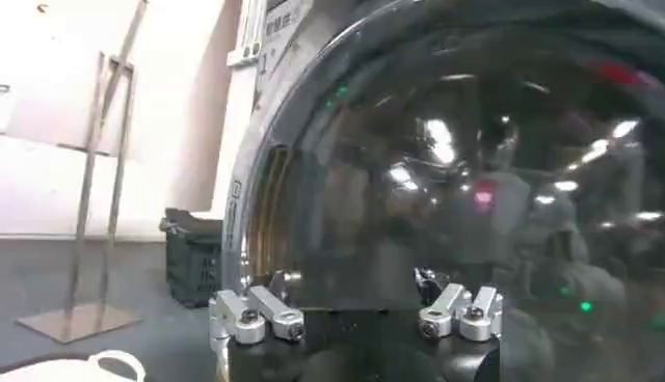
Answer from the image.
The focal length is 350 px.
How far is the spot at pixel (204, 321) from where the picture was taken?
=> Roughly 157 cm
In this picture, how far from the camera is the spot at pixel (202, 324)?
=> Roughly 153 cm
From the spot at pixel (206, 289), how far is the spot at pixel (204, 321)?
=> Roughly 19 cm
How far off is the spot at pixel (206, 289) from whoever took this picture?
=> Roughly 172 cm
